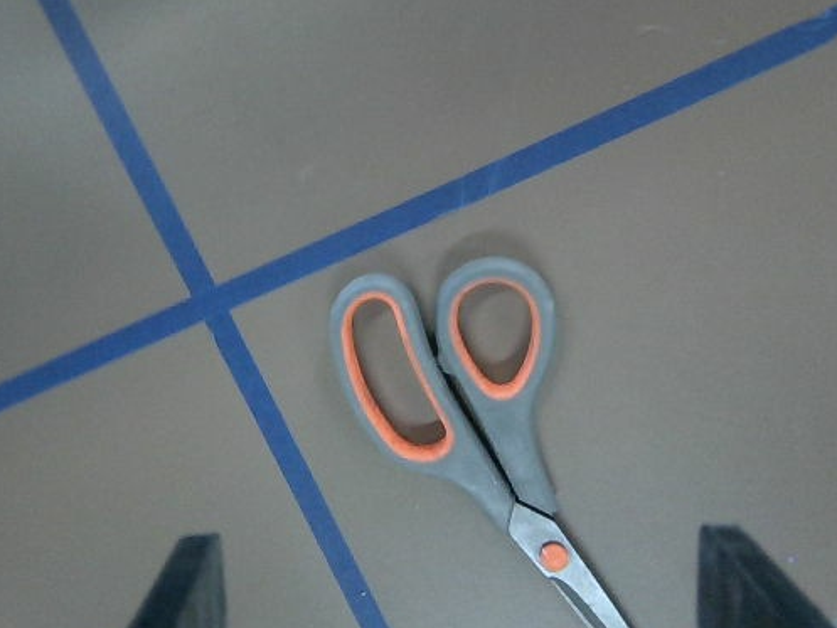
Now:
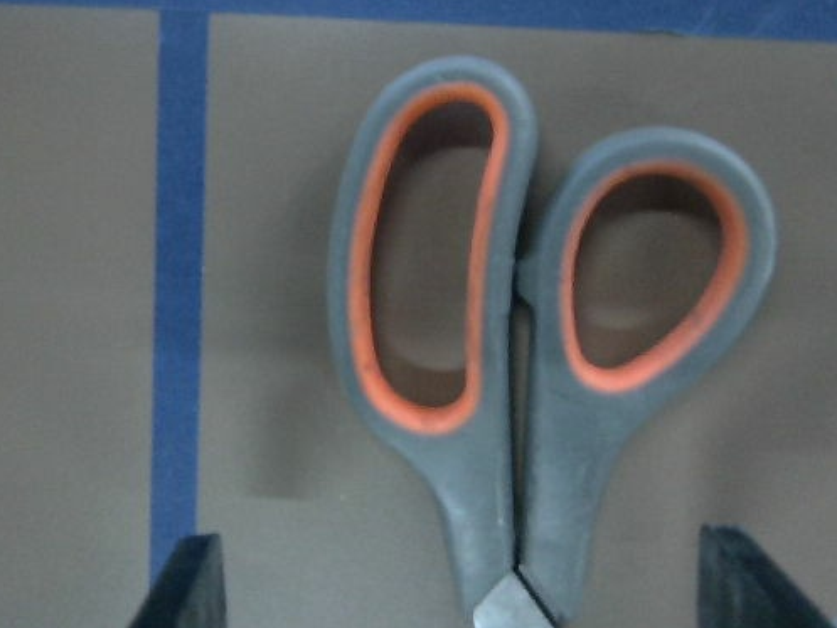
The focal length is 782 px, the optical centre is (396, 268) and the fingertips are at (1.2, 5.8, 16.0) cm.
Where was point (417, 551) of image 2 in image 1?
[469, 515]
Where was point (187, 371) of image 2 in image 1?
[308, 484]
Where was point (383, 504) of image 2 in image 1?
[439, 502]
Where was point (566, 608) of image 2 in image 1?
[551, 507]
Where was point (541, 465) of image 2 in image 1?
[499, 446]
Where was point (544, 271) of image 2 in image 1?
[450, 357]
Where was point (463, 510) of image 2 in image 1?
[475, 486]
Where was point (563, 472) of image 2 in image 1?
[510, 444]
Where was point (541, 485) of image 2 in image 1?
[504, 455]
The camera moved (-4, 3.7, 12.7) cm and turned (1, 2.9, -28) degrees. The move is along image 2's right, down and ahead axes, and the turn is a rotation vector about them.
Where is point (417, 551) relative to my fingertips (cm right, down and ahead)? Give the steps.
Match in image 1: (469, 515)
Lens distortion: small
Without the rotation = (469, 515) rotated by (-1, -2.9, 28) degrees = (303, 526)
Disparity in x = 303 - 417 = -114 px
Pixels from centre = 303 - 396 = -93 px
Depth = (focal length · move right - pixels from centre · move ahead) / disparity = (782 · (-4) - (-93) · 12.7) / (-114) = (-3128 - (-1181.1)) / (-114) = -1946.9 / (-114) = 17.1 cm
Right of the camera = (x - centre x) · depth / focal length = (417 - 396) · 17.1 / 782 = 0.5 cm
Down from the camera = (y - centre y) · depth / focal length = (551 - 268) · 17.1 / 782 = 6.2 cm
From the fingertips = (right, down, depth) - fingertips = (0.5, 6.2, 17.1) - (1.2, 5.8, 16.0) = (-0.7, 0.4, 1.1) cm
Is that point where the fingertips would close? maybe
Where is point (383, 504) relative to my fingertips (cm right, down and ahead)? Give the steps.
Match in image 1: (439, 502)
Lens distortion: small
Without the rotation = (439, 502) rotated by (-1, -2.9, 28) degrees = (282, 500)
Disparity in x = 282 - 383 = -101 px
Pixels from centre = 282 - 396 = -114 px
Depth = (focal length · move right - pixels from centre · move ahead) / disparity = (782 · (-4) - (-114) · 12.7) / (-101) = (-3128 - (-1447.8)) / (-101) = -1680.2 / (-101) = 16.6 cm
Right of the camera = (x - centre x) · depth / focal length = (383 - 396) · 16.6 / 782 = -0.3 cm
Down from the camera = (y - centre y) · depth / focal length = (504 - 268) · 16.6 / 782 = 5.0 cm
From the fingertips = (right, down, depth) - fingertips = (-0.3, 5.0, 16.6) - (1.2, 5.8, 16.0) = (-1.5, -0.8, 0.6) cm
Is that point where the fingertips would close? maybe
